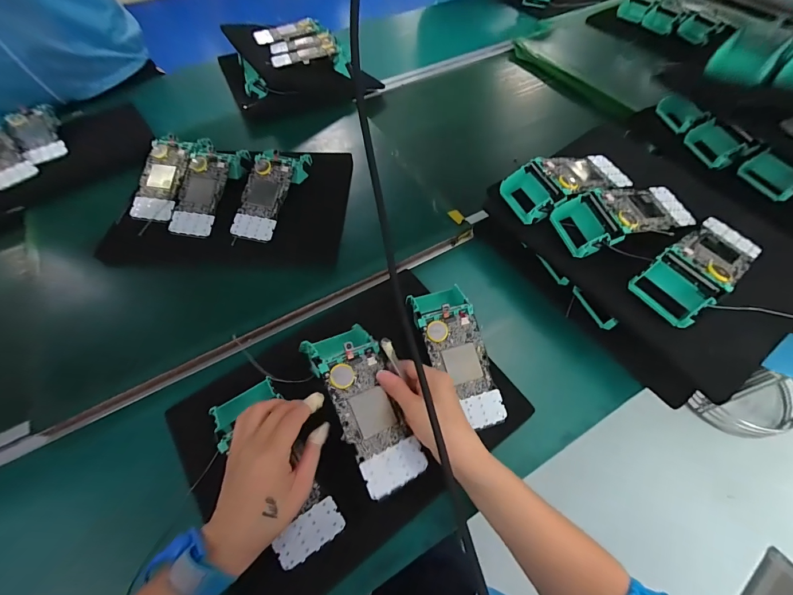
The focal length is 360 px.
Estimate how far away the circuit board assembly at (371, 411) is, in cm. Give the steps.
Edges: (334, 336), (405, 484)
True span: about 16.9 cm
Span in pixels = sqrt((405 - 334)^2 + (484 - 336)^2) = 164 px
Distance = focal length * true span / span in pixels = 360 * 16.9 / 164 = 37.1 cm
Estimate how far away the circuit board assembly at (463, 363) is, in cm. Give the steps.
Edges: (435, 292), (486, 428)
True span: about 17.6 cm
Span in pixels = sqrt((486 - 435)^2 + (428 - 292)^2) = 145 px
Distance = focal length * true span / span in pixels = 360 * 17.6 / 145 = 43.7 cm
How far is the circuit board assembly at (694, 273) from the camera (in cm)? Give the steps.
Edges: (654, 311), (738, 232)
True span: about 13.1 cm
Span in pixels = sqrt((738 - 654)^2 + (311 - 232)^2) = 115 px
Distance = focal length * true span / span in pixels = 360 * 13.1 / 115 = 41.0 cm
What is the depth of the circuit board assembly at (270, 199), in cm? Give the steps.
Edges: (285, 155), (255, 241)
True span: about 14.0 cm
Span in pixels = sqrt((285 - 255)^2 + (241 - 155)^2) = 91 px
Distance = focal length * true span / span in pixels = 360 * 14.0 / 91 = 55.4 cm
